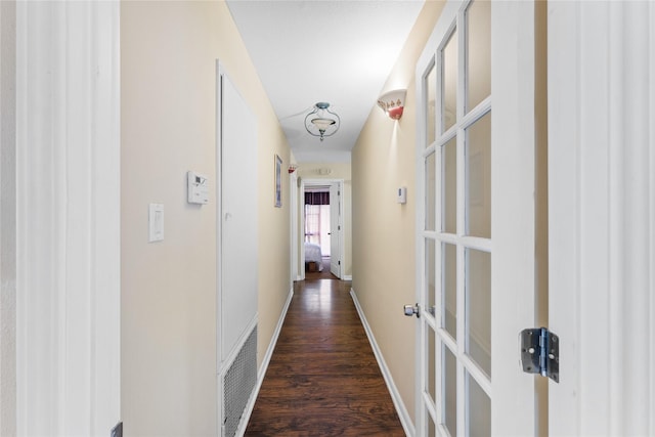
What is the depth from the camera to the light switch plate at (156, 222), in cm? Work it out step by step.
Edges: (156, 203), (156, 241)
Real size across the line of sight ≈ 11.1 cm
Size in pixels = 241 − 203 = 38 px
Focal length ≈ 310 px
Distance from the camera = focal length × real size ÷ size in pixels = 310 × 11.1 ÷ 38 = 90.6 cm
